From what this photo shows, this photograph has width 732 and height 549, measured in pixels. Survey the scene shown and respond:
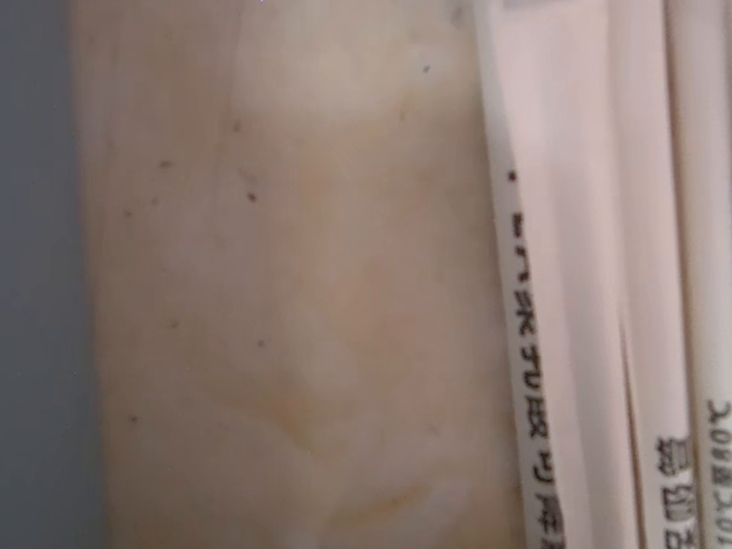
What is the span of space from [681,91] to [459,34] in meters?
0.033

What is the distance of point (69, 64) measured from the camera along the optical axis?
82mm

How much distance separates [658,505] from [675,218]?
0.143 feet

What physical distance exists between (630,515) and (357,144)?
0.070 m

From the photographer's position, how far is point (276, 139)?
0.279 feet

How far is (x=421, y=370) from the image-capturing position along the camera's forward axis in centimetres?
9.2

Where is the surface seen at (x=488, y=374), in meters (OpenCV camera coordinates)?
(0.019, 0.014, 0.093)

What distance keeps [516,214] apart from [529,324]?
0.016m

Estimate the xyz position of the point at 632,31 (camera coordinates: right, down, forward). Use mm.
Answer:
(37, -31, 82)

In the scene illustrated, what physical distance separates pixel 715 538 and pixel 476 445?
4.3 centimetres

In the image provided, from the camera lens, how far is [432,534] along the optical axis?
9.8cm

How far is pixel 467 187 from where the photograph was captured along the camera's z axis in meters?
0.087

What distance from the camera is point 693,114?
0.084m

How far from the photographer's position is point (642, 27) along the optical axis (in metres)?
0.081

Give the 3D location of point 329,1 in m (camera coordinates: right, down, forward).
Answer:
(-0.004, -0.034, 0.081)

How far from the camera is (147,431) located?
3.65 inches

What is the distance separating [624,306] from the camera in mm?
90

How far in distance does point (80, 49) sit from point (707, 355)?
3.86 inches
